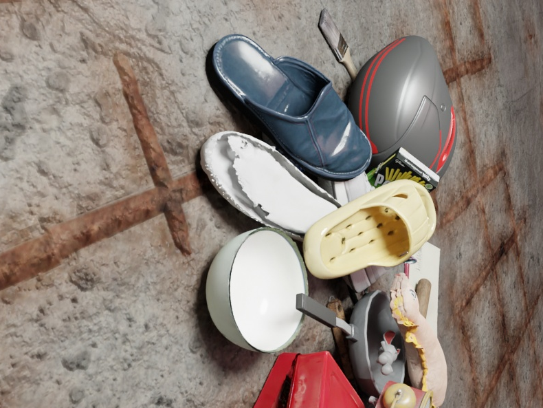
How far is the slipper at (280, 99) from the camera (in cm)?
82.7
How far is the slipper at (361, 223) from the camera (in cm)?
88.8
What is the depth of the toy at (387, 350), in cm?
95.1
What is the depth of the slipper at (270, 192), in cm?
83.5
